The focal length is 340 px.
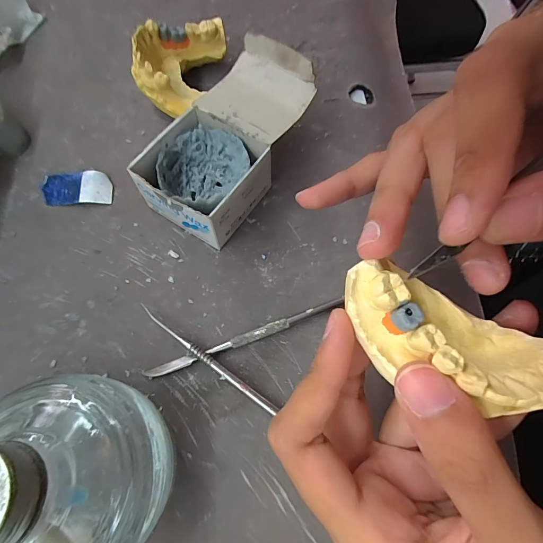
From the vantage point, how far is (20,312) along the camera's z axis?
0.18 metres

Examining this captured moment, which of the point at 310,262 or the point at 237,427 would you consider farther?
the point at 310,262

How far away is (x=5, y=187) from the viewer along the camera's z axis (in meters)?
0.21

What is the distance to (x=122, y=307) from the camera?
18.2cm

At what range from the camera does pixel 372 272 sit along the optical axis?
0.10 meters

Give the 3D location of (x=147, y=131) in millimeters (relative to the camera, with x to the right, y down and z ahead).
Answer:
(-83, -94, 230)

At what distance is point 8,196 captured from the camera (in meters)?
0.21

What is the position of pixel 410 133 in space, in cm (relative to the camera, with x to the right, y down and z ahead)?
(4.7, -4.7, 11.6)

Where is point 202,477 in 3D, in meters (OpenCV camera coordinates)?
(-0.031, 0.092, 0.153)

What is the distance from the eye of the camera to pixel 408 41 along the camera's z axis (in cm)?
128.8

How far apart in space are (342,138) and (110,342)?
0.19 metres

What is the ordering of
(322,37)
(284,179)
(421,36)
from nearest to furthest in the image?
1. (284,179)
2. (322,37)
3. (421,36)

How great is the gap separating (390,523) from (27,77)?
13.00 inches

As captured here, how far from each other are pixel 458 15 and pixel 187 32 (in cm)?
137.1

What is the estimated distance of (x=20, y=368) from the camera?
16.9cm

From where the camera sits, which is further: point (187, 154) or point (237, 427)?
point (187, 154)

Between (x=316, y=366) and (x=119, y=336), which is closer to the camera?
(x=316, y=366)

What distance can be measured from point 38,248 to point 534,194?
0.22 metres

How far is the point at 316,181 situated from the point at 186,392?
0.478 ft

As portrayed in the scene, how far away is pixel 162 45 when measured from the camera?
0.22 meters

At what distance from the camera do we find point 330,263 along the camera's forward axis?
0.634 ft

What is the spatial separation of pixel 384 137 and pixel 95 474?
0.783 ft

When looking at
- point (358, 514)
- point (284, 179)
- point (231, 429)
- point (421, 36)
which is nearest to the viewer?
point (358, 514)
